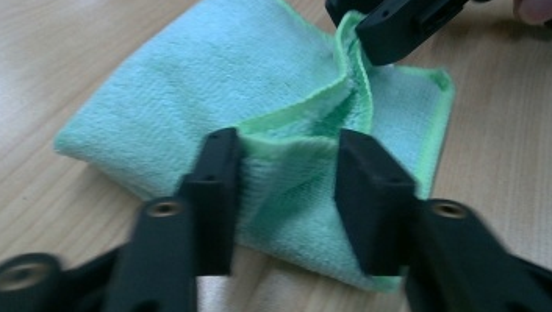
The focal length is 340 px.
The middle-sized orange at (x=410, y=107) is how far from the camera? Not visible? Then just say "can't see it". can't see it
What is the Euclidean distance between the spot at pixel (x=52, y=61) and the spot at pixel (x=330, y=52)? Approx. 6.0 in.
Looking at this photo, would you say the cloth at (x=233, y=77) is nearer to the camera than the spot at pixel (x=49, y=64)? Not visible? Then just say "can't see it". Yes.
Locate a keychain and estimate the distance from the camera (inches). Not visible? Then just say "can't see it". can't see it
